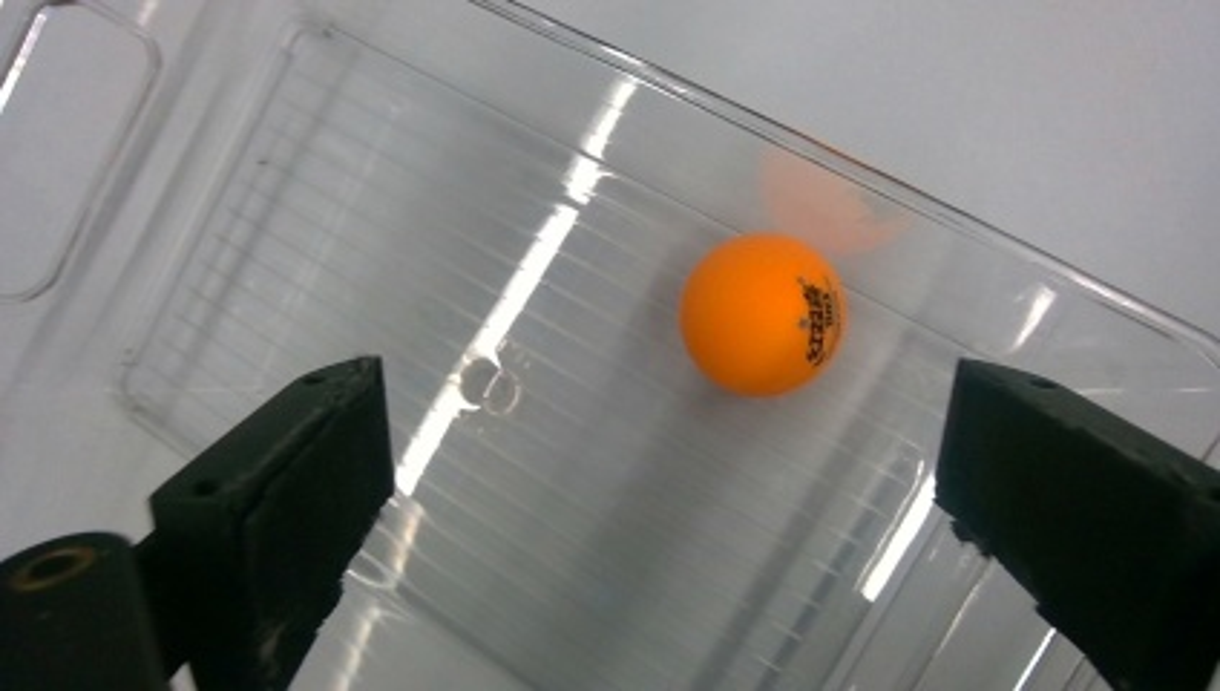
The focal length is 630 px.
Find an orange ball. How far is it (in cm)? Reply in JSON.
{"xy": [763, 303], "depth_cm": 13.5}
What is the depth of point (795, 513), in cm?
17.4
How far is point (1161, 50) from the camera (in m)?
0.16
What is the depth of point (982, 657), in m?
0.16
